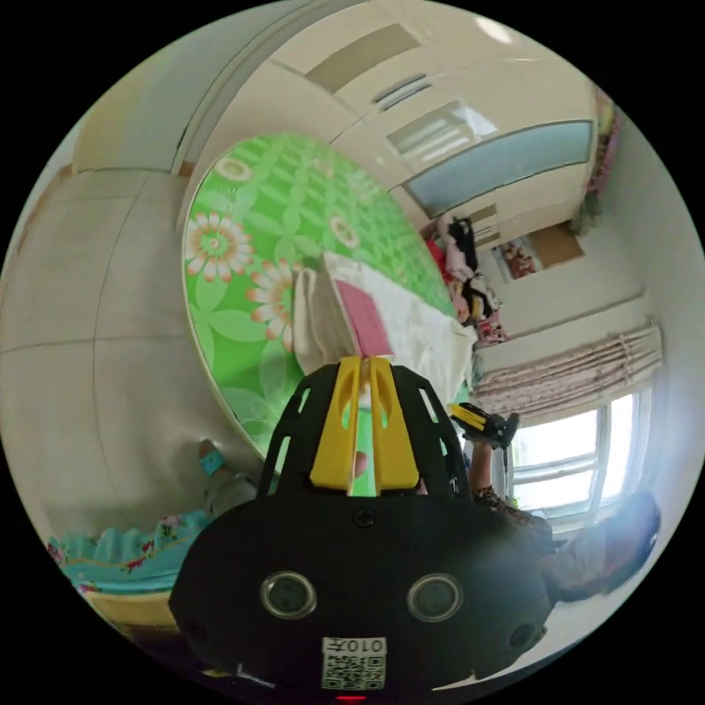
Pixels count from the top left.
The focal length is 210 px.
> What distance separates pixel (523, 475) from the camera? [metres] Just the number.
2.2
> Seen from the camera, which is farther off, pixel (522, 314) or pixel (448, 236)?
pixel (522, 314)
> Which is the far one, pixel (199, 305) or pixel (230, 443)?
pixel (230, 443)
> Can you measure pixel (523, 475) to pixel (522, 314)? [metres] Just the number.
2.4
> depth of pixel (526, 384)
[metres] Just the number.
1.8
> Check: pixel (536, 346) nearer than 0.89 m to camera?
No
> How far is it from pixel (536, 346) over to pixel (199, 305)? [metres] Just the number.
2.9
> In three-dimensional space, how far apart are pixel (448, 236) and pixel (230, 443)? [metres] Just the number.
1.9
